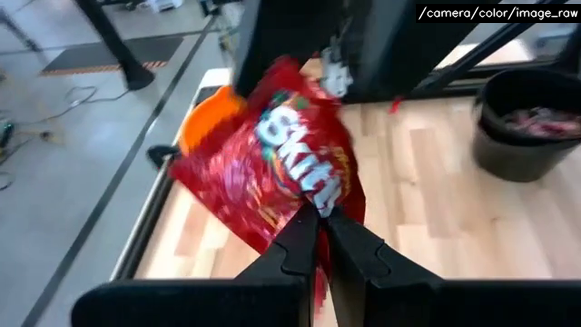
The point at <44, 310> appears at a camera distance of 1.36 meters.
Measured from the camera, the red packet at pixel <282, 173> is 0.10 meters away.
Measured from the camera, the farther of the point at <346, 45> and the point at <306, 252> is the point at <346, 45>.
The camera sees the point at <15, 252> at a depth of 1.61 meters.
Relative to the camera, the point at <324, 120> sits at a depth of 0.10 meters.
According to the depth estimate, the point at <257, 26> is 0.09 meters from the camera.
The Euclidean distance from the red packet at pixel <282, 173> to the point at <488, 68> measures 0.67 meters.
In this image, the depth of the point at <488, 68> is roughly 0.60 meters.
